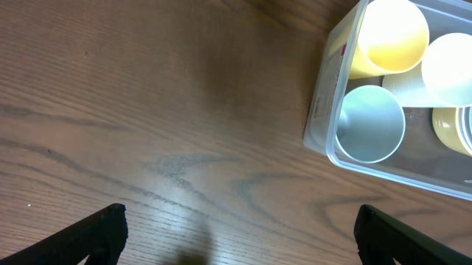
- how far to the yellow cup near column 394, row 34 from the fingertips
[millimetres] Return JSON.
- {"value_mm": 271}
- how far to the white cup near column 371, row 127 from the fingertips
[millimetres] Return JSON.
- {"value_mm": 239}
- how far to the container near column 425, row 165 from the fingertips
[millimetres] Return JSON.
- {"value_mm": 358}
